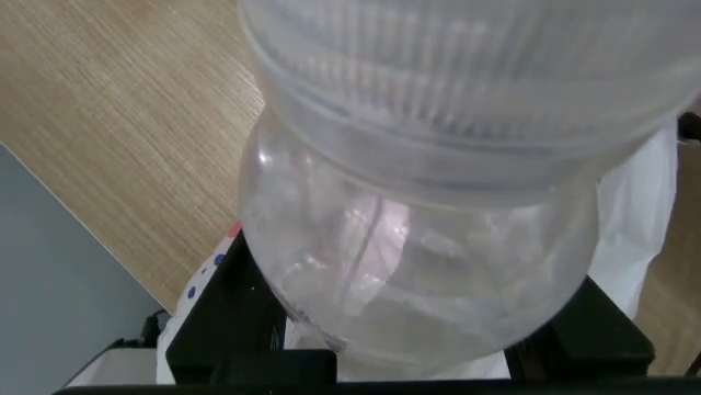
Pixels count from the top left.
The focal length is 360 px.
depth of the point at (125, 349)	862 mm
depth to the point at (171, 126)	226 mm
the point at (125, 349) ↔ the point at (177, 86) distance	884 mm
